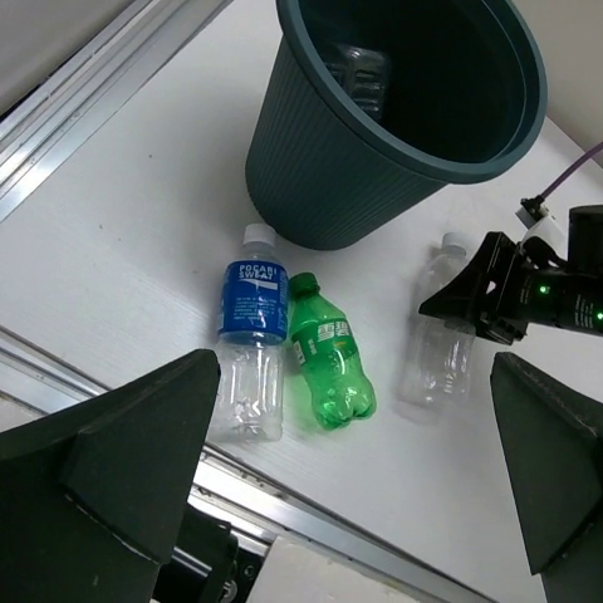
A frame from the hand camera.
Best lateral move for the gripper to clear the green bottle: right.
The position of the green bottle at column 322, row 338, relative to the blue label at column 255, row 288 in the camera's left/right, up/down and forward/back directions, is 5.9 centimetres right, 4.8 centimetres down and 2.3 centimetres forward.
